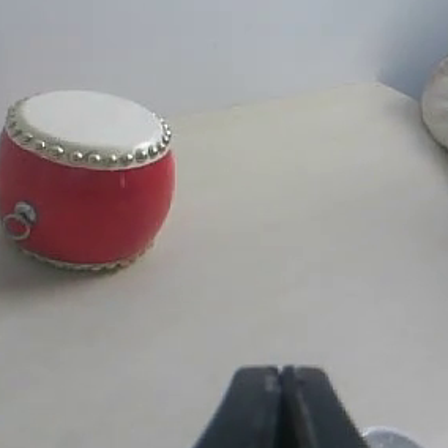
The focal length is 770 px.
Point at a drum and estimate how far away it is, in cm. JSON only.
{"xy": [84, 160], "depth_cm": 53.3}
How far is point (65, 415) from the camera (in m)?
0.467
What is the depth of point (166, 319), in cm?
56.4
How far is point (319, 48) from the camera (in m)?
0.990
